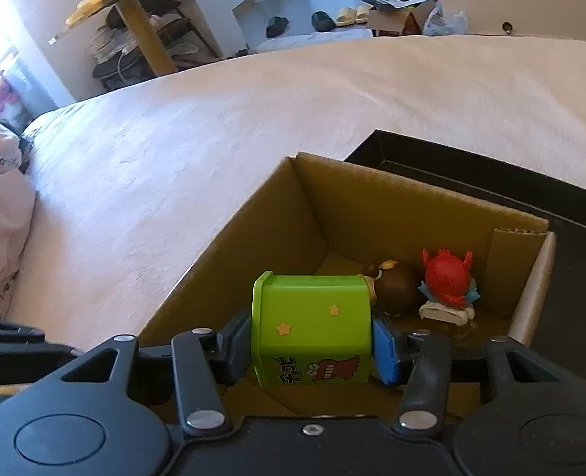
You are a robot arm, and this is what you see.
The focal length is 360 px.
Which has more distance from the camera: pixel x=31, y=160 or pixel x=297, y=395?

pixel x=31, y=160

What's the z-distance of the green toy box from the camera (centimetres)?

11.7 centimetres

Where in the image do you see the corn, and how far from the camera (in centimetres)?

can't see any corn

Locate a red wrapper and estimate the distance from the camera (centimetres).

can't see any red wrapper

Find a cardboard box and give the pixel.

x=216, y=258

